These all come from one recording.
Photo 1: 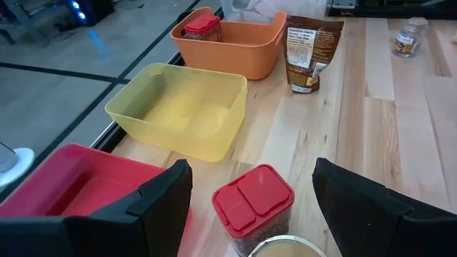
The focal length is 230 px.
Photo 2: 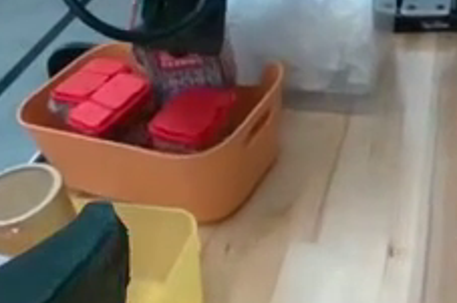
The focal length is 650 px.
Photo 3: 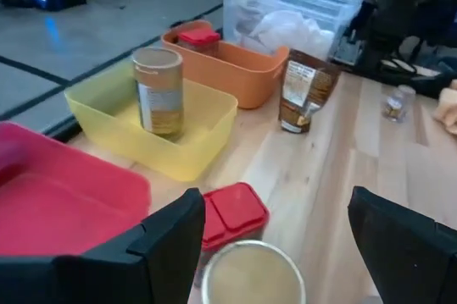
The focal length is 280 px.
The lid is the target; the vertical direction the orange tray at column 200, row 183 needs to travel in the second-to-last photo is up.
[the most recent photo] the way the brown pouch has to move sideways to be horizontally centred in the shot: left.
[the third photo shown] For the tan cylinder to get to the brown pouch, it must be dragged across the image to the right.
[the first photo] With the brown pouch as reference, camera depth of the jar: closer.
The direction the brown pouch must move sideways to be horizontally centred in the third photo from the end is left.
